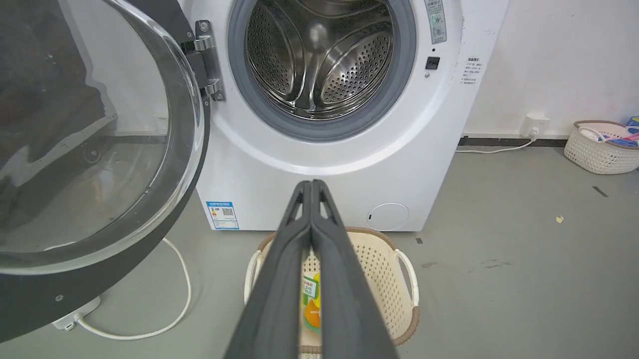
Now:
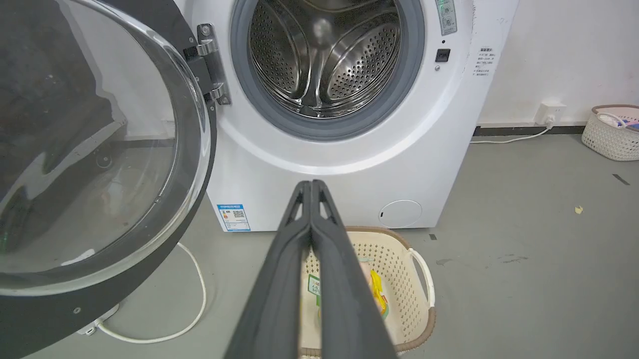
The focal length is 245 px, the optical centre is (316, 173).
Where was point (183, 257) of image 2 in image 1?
[170, 254]
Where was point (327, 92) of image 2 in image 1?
[321, 96]
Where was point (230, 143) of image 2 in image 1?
[223, 140]
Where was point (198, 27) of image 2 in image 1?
[197, 22]
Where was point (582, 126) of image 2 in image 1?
[564, 140]
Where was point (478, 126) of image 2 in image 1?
[465, 136]
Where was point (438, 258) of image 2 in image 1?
[424, 261]
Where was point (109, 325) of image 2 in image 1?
[89, 321]
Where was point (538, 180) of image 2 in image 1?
[521, 189]
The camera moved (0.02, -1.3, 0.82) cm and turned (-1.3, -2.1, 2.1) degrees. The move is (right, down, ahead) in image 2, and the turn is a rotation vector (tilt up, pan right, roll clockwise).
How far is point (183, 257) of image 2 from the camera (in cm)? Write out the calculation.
In image 1: (170, 254)
Lens distortion: small
Without the rotation = (170, 254) rotated by (1.3, 2.1, -2.1) degrees = (186, 251)
Disparity in y = 251 - 257 = -6 px, too small to triangulate
Estimated depth ~ 68.1 cm
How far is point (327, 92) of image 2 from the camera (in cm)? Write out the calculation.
In image 1: (321, 96)
Lens distortion: small
Without the rotation = (321, 96) rotated by (1.3, 2.1, -2.1) degrees = (327, 89)
Disparity in y = 89 - 92 = -3 px, too small to triangulate
Estimated depth ~ 84.0 cm
